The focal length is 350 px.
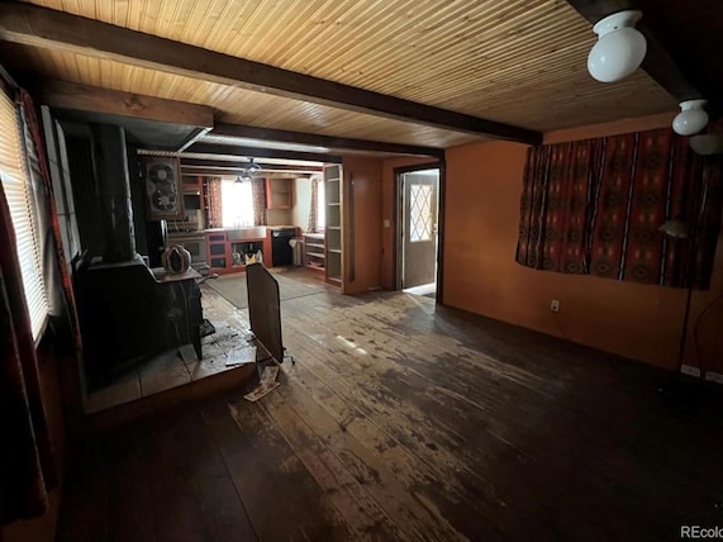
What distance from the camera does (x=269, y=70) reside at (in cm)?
180

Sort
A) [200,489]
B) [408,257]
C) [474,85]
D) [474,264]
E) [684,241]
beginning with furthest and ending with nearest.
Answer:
[408,257], [474,264], [684,241], [474,85], [200,489]

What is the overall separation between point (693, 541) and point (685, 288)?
6.58 ft

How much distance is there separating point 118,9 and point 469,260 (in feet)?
13.0

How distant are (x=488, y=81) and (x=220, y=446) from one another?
2.65m

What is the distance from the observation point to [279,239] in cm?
786

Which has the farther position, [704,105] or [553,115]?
[553,115]

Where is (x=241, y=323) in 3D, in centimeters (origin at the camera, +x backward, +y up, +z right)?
(-403, -61, -140)

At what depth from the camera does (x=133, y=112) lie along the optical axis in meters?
2.22

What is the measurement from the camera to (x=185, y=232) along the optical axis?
610 cm

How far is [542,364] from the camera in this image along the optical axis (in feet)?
9.99

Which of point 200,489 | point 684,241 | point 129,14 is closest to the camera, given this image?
point 129,14

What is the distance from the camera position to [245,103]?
247 centimetres

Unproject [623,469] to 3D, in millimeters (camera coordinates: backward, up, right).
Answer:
(-1850, -1036, 1368)

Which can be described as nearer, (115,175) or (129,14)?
(129,14)

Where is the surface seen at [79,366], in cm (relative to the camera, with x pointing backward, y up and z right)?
(-207, -57, -170)

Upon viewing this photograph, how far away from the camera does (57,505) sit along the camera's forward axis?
1535 mm

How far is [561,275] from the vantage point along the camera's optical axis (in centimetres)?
355

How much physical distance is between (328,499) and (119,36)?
2209 millimetres

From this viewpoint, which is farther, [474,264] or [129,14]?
[474,264]

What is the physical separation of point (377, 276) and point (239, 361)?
3342mm

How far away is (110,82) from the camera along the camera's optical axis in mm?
2034

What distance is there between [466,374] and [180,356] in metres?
2.32
